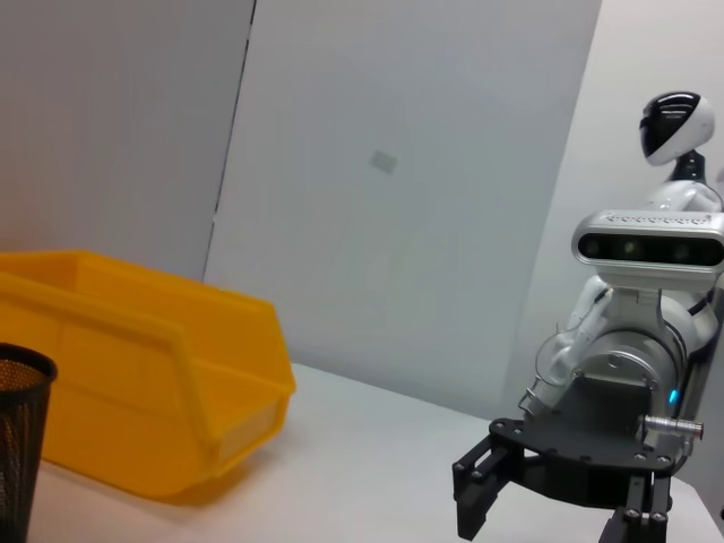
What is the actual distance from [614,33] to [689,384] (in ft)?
3.857

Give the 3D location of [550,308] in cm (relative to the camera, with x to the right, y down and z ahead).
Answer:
(68.3, 12.1, 241.2)

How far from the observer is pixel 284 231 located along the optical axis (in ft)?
2.850

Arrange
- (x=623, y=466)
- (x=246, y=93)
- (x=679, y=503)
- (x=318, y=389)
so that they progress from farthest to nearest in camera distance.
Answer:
1. (x=246, y=93)
2. (x=318, y=389)
3. (x=679, y=503)
4. (x=623, y=466)

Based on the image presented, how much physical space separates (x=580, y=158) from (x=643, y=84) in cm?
30.3

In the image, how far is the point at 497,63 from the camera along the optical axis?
80.0 centimetres

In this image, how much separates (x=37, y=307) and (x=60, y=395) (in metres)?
0.060

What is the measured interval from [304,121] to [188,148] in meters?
0.152

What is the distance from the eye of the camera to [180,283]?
1.865 feet

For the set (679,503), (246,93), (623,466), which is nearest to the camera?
(623,466)

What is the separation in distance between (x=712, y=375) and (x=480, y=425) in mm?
1310

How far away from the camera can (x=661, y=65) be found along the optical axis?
2271mm

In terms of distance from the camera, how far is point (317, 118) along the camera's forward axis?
0.849 m

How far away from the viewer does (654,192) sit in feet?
6.327

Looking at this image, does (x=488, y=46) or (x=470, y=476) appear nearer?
(x=470, y=476)

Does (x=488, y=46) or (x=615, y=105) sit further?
(x=615, y=105)

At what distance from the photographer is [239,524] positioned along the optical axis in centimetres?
44.7

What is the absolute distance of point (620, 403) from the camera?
0.399m

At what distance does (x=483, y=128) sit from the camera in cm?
80.8

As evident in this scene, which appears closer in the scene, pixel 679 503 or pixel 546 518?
pixel 546 518

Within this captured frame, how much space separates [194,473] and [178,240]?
42.9 cm

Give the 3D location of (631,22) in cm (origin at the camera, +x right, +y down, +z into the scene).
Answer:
(90.7, -82.5, 227.8)

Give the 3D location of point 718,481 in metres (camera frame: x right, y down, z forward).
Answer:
(0.949, 0.542, 1.811)
